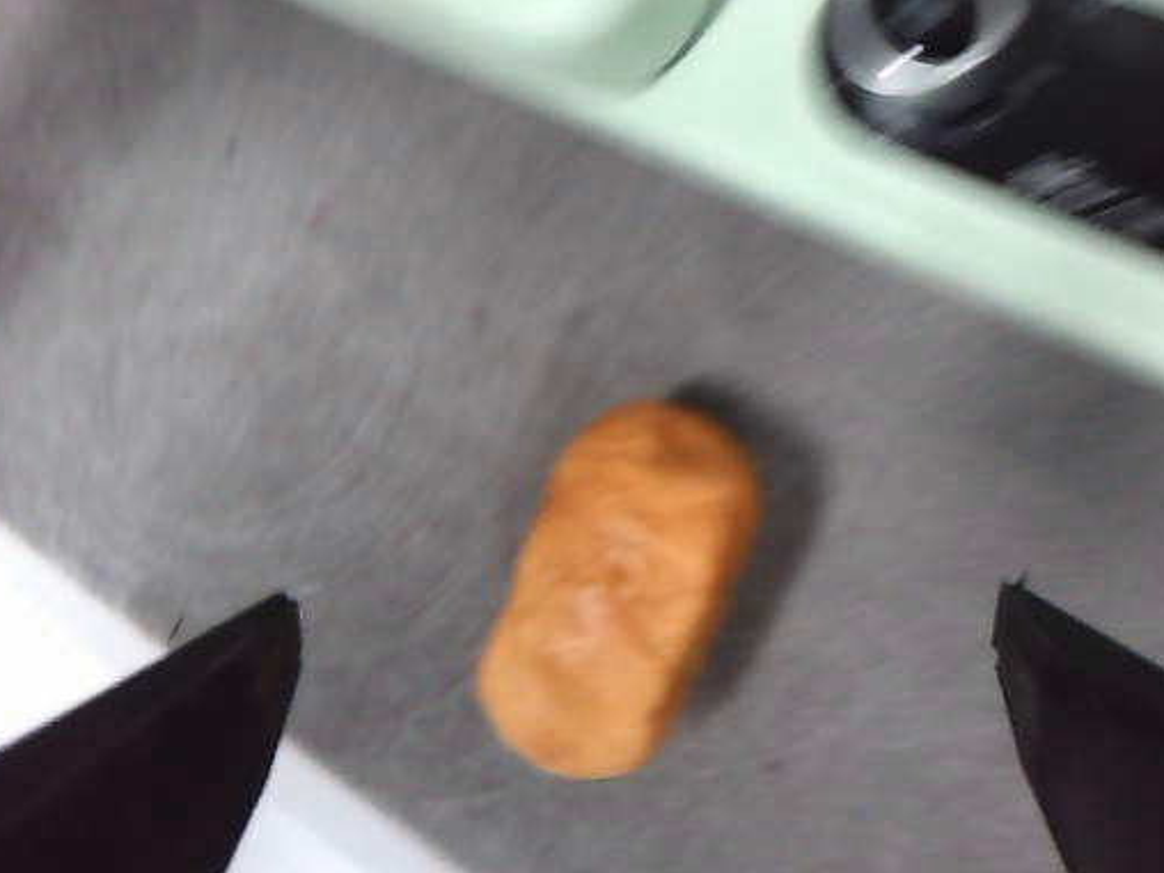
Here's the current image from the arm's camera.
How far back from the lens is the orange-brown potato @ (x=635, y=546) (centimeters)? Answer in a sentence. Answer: Looking through the camera, the orange-brown potato @ (x=635, y=546) is about 24.2 centimeters away.
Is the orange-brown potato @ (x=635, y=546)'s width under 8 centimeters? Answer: Yes
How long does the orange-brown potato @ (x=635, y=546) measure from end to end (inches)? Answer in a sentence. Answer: Judging from the image, the orange-brown potato @ (x=635, y=546) is about 3.6 inches long.
